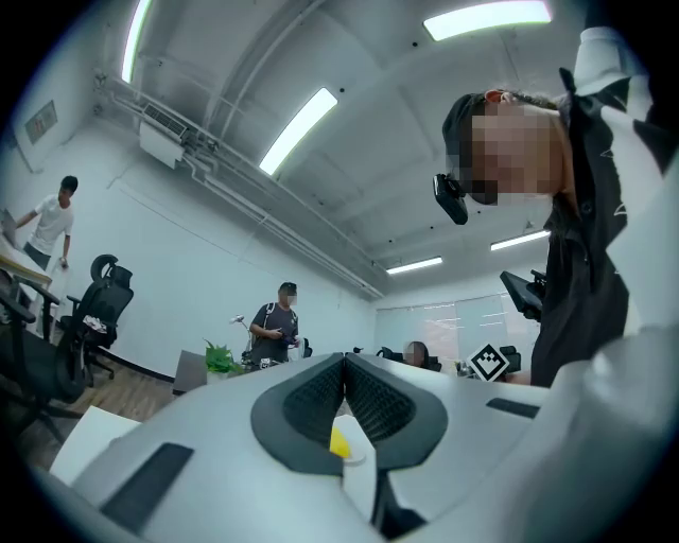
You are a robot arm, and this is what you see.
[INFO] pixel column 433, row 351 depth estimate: 330 cm
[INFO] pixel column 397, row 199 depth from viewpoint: 305 cm
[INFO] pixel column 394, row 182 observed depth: 272 cm
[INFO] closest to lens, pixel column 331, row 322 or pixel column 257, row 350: Pixel column 257, row 350
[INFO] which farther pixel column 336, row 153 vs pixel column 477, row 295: Pixel column 477, row 295
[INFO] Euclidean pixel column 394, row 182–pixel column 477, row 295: 319 cm
